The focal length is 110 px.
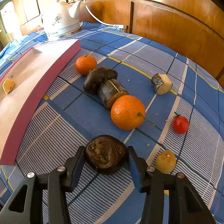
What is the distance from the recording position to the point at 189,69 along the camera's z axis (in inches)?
8.84

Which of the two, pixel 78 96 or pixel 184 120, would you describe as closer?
pixel 184 120

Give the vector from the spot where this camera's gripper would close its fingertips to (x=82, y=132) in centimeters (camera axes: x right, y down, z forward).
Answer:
(-3.1, -2.0, 0.5)

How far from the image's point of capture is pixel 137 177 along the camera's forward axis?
71 mm

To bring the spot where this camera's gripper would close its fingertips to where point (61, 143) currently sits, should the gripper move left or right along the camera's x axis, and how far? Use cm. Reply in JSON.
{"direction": "left", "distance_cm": 5.7}

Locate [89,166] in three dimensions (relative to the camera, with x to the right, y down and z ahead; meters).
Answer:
(-0.026, 0.063, 0.110)

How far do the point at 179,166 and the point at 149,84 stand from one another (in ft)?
0.474

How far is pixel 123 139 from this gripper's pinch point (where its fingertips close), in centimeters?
2.5

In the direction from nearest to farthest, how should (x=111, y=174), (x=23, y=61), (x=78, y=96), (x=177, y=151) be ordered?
(x=111, y=174) < (x=177, y=151) < (x=78, y=96) < (x=23, y=61)

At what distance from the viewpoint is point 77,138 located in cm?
12.6

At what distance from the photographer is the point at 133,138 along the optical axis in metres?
0.130

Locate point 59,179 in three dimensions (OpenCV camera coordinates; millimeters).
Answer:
(-37, 47, 58)

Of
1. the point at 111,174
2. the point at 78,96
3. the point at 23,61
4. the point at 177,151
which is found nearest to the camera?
the point at 111,174

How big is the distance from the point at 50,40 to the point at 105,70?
382 mm

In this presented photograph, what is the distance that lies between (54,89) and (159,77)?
0.589 feet

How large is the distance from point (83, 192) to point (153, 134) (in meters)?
0.115

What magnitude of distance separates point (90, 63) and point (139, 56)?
132 mm

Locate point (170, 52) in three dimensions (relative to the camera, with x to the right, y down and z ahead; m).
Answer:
(0.186, -0.191, 0.259)

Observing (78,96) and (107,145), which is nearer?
(107,145)

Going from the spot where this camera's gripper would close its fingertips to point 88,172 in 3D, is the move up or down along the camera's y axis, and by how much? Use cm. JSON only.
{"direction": "down", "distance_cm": 2.3}

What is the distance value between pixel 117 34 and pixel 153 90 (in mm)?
281

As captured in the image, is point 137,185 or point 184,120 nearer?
point 137,185

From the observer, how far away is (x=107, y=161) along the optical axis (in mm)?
94

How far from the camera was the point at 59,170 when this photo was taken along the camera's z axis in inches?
2.63

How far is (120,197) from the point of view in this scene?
9.1 centimetres

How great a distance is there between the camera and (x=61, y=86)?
0.557 feet

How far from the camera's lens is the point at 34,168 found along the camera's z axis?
0.098 metres
